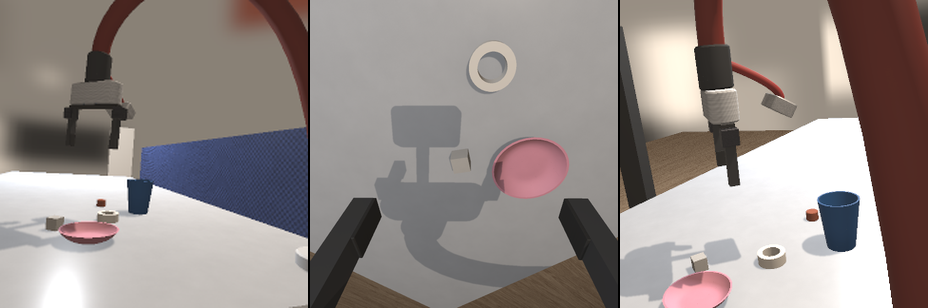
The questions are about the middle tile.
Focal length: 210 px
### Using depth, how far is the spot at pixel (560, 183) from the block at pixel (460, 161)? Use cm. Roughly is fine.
roughly 15 cm

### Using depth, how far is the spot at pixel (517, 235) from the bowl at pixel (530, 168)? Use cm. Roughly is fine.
roughly 16 cm

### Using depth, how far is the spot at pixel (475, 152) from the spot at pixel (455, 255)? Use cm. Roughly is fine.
roughly 25 cm

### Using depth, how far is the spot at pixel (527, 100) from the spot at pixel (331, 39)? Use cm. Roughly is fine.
roughly 24 cm

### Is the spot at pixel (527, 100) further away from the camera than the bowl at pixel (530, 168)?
nope

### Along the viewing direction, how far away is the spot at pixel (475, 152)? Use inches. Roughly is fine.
Roughly 12 in.

